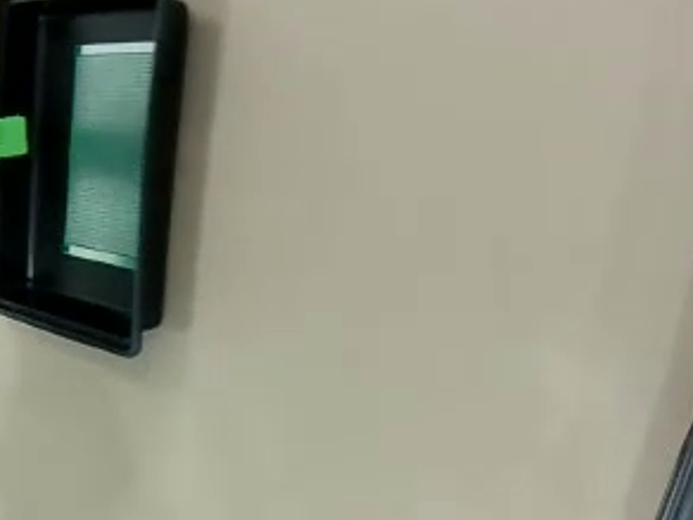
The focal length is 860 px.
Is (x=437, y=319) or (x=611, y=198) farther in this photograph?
(x=437, y=319)

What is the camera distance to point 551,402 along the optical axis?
0.307 meters

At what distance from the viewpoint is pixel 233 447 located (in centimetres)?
40.2

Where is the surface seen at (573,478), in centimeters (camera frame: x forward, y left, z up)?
(30.1, -8.6, -7.8)

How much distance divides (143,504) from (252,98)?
0.747 feet

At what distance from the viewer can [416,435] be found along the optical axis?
0.342m

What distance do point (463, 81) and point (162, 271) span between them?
183 millimetres

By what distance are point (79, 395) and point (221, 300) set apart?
0.134 metres

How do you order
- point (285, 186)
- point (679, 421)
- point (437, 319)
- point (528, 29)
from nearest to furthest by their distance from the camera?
point (679, 421) → point (528, 29) → point (437, 319) → point (285, 186)

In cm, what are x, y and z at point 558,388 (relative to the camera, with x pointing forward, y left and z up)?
(30.5, -7.9, -4.5)

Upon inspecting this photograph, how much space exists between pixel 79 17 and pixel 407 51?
0.705ft

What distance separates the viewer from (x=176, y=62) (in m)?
0.401

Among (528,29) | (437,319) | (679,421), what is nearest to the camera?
(679,421)

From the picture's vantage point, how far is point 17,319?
1.525 ft

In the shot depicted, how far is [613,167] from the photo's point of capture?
290mm

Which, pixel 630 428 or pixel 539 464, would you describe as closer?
pixel 630 428

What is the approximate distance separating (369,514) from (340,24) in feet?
0.686

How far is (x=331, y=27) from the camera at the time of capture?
0.359 meters

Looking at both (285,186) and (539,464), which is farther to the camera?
(285,186)

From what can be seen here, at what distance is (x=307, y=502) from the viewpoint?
0.375 metres

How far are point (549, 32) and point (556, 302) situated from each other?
0.098m

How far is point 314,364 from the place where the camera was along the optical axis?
1.217 ft

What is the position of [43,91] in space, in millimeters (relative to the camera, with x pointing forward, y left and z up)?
(469, 173, 102)
